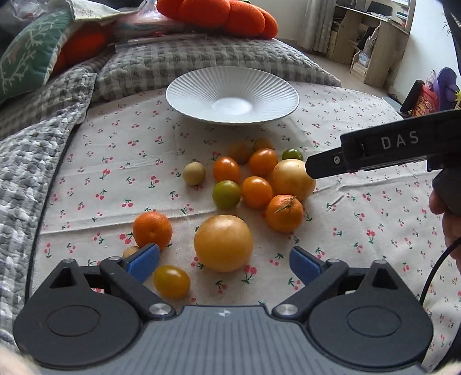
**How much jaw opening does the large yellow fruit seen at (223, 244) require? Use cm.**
I'd say 5 cm.

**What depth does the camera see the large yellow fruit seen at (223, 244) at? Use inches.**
It's 7 in away.

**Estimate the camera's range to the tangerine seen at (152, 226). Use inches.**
7 in, roughly.

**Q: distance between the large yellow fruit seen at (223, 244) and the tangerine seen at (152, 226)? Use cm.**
Straight line: 7 cm.

